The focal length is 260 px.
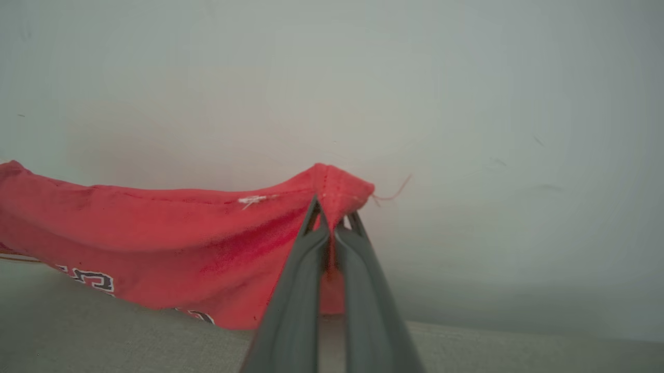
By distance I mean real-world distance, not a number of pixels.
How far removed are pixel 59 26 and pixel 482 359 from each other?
20.04 inches

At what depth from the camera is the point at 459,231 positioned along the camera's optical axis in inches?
11.24

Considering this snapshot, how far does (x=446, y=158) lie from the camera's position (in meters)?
0.244

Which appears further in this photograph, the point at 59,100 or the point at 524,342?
the point at 59,100

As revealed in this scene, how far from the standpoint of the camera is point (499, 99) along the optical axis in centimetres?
21.0

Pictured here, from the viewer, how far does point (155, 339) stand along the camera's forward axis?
0.218 metres

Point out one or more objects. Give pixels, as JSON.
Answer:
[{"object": "garment", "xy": [155, 244]}]

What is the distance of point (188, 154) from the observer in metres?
0.295

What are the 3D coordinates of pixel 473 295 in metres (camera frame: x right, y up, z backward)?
(0.195, -0.153, -0.336)

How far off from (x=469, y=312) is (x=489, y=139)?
0.268m

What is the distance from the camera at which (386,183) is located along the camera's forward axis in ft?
0.885

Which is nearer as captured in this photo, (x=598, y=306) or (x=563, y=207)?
(x=563, y=207)

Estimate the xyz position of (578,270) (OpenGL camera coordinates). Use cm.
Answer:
(29.4, -10.4, -28.5)

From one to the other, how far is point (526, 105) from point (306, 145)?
0.654 feet

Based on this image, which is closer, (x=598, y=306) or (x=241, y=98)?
(x=241, y=98)

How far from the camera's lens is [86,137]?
1.016ft

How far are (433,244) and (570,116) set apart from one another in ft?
0.593

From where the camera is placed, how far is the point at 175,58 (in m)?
0.240
